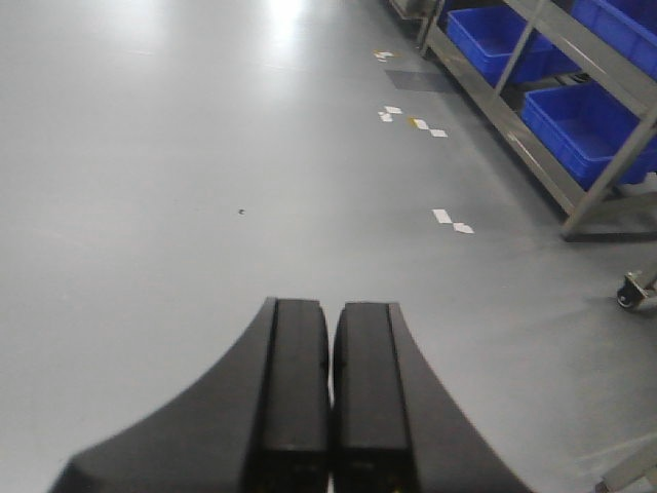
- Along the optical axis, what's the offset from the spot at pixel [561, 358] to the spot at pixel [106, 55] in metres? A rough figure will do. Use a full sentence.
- How much farther the spot at pixel [106, 55] is than the spot at pixel [561, 358] from the camera: 0.4 meters.
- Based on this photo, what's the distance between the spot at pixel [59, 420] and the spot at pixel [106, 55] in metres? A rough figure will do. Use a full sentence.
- The distance separating the spot at pixel [59, 420] and the spot at pixel [106, 55] is roughly 1.4 meters.
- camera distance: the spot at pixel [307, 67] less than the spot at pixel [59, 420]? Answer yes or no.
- no
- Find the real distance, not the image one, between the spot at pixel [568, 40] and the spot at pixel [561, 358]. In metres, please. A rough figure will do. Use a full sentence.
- As the crow flies, the spot at pixel [568, 40] to the spot at pixel [561, 358] is 1.0 meters.
